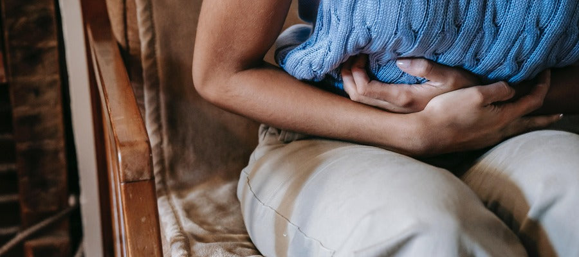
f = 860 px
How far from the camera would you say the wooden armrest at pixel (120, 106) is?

1009mm or so.

